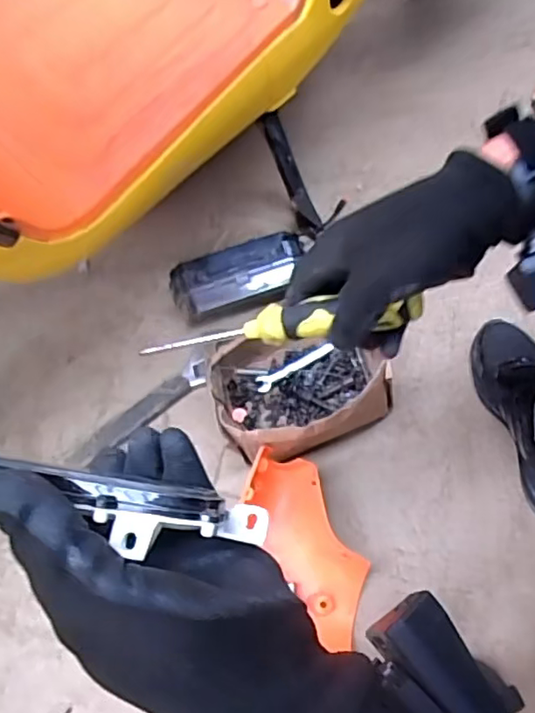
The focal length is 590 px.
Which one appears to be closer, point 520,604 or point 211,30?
point 520,604

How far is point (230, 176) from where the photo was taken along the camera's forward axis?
3.092 feet

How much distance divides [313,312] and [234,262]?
43.3 cm

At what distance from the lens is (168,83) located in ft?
2.23

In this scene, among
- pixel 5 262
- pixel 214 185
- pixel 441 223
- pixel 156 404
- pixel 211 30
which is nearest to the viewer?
pixel 441 223

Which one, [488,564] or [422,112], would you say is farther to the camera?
[422,112]

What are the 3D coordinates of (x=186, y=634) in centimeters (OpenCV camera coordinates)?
(-2.6, 9.1, 18.6)

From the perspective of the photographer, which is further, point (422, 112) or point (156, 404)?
point (422, 112)

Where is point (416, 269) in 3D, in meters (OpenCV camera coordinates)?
(0.085, -0.048, 0.335)

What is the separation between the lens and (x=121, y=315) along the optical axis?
896 millimetres

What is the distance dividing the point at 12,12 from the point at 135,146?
0.17m

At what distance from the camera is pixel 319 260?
1.254 feet

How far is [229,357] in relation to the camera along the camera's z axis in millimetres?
727

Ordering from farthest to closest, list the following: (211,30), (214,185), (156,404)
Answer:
(214,185), (156,404), (211,30)

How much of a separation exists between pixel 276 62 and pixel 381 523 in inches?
21.45

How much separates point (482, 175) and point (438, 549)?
47.8 centimetres

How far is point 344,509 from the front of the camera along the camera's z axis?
27.15 inches

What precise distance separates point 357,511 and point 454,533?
11.9 cm

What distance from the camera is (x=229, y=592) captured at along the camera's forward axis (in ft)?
0.69

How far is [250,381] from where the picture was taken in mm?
779

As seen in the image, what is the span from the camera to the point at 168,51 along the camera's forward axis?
2.255 feet

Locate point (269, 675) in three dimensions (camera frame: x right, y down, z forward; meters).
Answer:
(0.000, 0.107, 0.185)

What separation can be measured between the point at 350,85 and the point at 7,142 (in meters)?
0.58
